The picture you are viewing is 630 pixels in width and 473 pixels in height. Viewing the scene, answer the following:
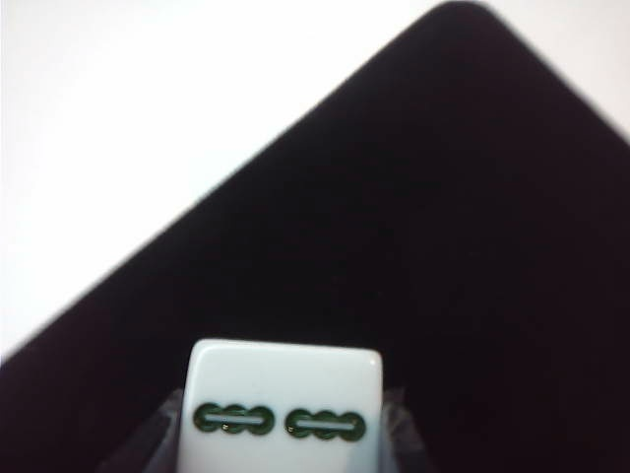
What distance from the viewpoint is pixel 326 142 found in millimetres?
151

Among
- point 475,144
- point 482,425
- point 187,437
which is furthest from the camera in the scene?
point 475,144

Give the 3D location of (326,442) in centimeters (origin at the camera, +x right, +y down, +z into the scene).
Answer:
(0.1, 4.3, 9.5)

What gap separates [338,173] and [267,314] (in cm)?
5.1

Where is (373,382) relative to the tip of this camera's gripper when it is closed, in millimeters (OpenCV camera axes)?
(20, -6, 4)

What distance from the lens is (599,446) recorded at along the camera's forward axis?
0.431 feet

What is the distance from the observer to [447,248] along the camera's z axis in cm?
14.4

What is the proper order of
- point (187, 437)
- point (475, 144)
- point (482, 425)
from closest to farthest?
1. point (187, 437)
2. point (482, 425)
3. point (475, 144)

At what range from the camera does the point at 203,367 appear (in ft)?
0.326

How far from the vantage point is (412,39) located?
0.161 meters

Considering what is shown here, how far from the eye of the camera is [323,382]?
0.099m

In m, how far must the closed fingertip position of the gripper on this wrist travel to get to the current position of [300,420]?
0.005

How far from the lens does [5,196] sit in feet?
0.478

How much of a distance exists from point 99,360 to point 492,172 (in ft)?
0.450

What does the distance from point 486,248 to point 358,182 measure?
1.83 inches

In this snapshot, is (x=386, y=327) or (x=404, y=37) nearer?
(x=386, y=327)

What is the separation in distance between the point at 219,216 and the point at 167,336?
40 millimetres

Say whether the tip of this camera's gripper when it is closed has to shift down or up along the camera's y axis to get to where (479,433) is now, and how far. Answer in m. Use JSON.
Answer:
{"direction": "down", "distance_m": 0.019}

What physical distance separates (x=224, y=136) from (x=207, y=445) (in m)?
0.098

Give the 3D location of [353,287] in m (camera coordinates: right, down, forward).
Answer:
(0.010, 0.016, 0.140)

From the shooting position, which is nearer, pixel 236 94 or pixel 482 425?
pixel 482 425

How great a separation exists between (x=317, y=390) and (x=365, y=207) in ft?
0.219

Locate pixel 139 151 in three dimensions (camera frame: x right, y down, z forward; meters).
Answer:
(-0.062, -0.029, 0.150)

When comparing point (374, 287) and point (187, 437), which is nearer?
point (187, 437)

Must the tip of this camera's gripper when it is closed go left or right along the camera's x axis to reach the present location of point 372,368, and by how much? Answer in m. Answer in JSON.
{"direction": "right", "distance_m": 0.020}

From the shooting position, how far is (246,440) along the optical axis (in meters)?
0.095

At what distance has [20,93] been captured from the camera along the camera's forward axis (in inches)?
6.06
